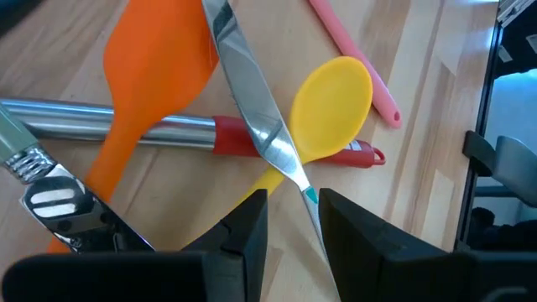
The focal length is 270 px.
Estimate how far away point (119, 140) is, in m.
0.104
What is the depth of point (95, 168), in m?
0.102
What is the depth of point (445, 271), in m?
0.040
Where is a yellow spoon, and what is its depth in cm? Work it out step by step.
Location: (331, 106)
Edge pixels: (316, 69), (346, 145)
Size in the image = sqrt((346 - 316)^2 + (145 - 69)^2) = 82 px
Physical size: about 4.5 cm
Distance from the camera = focal length * physical size / size in the image = 270 * 4.5 / 82 = 14.8 cm
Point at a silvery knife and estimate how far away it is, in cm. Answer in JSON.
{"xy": [251, 109], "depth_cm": 11.9}
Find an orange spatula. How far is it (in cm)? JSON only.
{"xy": [155, 68], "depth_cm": 10.5}
